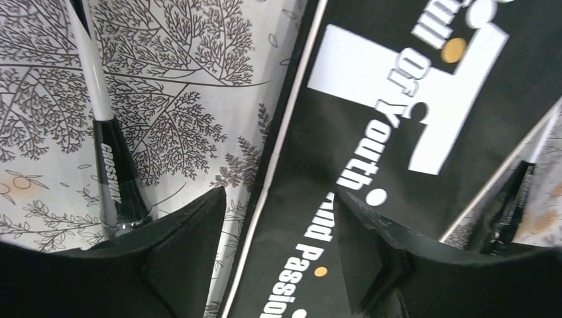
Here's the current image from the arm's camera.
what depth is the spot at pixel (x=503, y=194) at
22.1 cm
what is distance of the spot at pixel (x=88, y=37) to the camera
10.9 cm
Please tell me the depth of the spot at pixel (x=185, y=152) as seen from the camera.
15.0 cm
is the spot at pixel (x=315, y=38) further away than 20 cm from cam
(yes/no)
no
